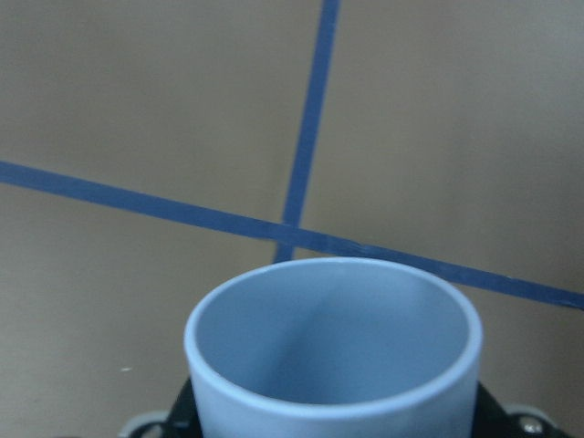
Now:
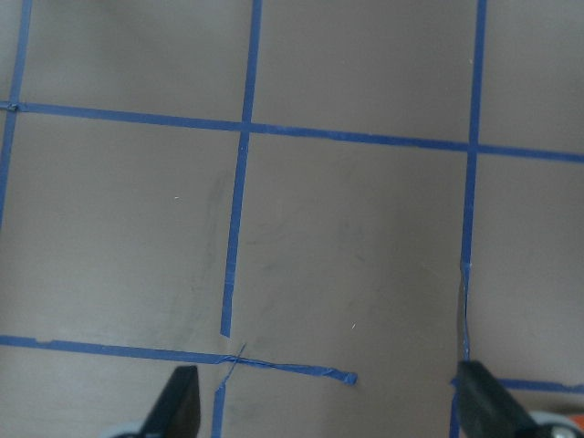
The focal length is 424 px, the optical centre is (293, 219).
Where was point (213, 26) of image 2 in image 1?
[244, 25]
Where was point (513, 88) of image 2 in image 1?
out of view
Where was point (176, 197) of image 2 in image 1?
[119, 366]
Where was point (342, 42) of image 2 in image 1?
[472, 102]
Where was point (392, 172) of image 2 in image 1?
[534, 348]
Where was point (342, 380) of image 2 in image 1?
out of view
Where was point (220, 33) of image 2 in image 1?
[256, 42]
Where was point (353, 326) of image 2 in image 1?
out of view
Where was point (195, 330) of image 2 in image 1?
out of view
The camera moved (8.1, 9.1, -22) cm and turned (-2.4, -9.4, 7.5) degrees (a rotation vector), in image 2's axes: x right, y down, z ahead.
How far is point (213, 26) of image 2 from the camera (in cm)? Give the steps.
Same point in image 1: (244, 25)
Lens distortion: small
With the camera's turn undone = (244, 25) rotated by (2.4, 9.4, -7.5) degrees = (287, 9)
Parallax in x = 287 - 213 = 74 px
Pixels from centre = 287 - 293 = -6 px
Depth = (focal length * move right - pixels from centre * move ahead) / parallax = (424 * 8.1 - (-6) * (-22)) / 74 = (3434.4 - 132) / 74 = 3302.4 / 74 = 44.6 cm
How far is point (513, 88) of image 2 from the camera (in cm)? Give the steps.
Same point in image 1: out of view, so can't triangulate
Depth by eye ~ 44.2 cm
